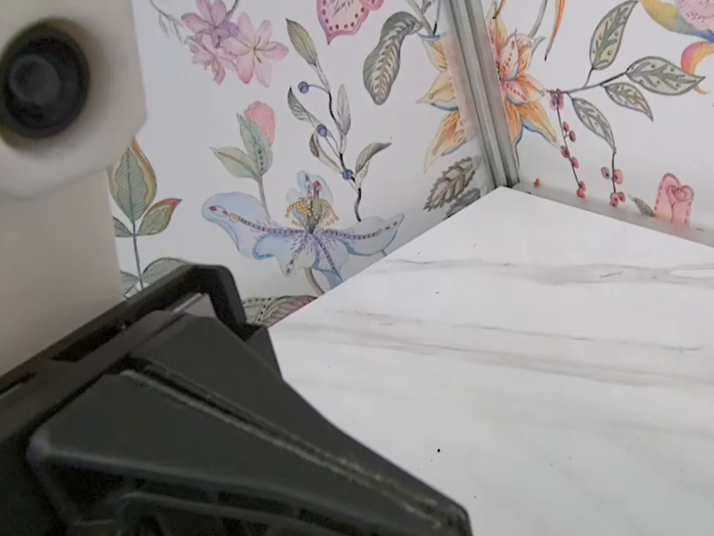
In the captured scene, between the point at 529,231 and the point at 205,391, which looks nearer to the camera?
the point at 205,391

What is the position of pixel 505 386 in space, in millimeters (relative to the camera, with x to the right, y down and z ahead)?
(122, 90, 493)

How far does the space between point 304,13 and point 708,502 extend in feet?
1.982

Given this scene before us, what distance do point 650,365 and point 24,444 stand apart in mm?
431

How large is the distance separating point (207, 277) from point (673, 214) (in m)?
0.582

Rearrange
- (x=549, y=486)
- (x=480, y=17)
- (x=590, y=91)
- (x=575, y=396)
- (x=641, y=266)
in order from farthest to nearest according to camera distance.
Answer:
1. (x=480, y=17)
2. (x=590, y=91)
3. (x=641, y=266)
4. (x=575, y=396)
5. (x=549, y=486)

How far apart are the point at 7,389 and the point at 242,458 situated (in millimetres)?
56

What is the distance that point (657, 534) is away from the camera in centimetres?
33.4

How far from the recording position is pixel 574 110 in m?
0.698

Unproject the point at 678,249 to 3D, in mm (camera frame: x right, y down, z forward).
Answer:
(310, -17, 557)

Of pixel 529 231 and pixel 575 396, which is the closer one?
pixel 575 396

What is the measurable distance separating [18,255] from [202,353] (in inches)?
1.50

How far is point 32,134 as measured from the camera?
0.120 metres

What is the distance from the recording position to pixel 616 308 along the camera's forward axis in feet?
1.715

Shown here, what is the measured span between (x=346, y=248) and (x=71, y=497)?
0.684 metres

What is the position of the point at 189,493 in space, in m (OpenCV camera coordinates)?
(-0.030, 0.041, 0.126)

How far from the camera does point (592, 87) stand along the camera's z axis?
0.660 metres

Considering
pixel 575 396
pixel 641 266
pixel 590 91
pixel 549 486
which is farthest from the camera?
pixel 590 91

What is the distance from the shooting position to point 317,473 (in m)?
0.122

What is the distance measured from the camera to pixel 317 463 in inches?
4.86

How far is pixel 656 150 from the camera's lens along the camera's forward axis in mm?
614

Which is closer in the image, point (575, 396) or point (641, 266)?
point (575, 396)

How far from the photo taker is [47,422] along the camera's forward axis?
0.426 feet
